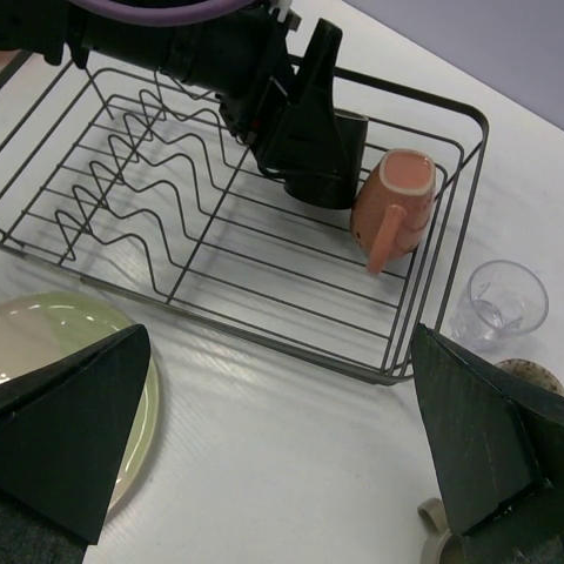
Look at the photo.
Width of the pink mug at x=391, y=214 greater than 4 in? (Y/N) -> N
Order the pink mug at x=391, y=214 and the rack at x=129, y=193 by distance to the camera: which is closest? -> The pink mug
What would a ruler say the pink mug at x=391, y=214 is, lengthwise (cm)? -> ~10.1 cm
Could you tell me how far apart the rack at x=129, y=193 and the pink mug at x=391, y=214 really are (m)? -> ~0.271 m
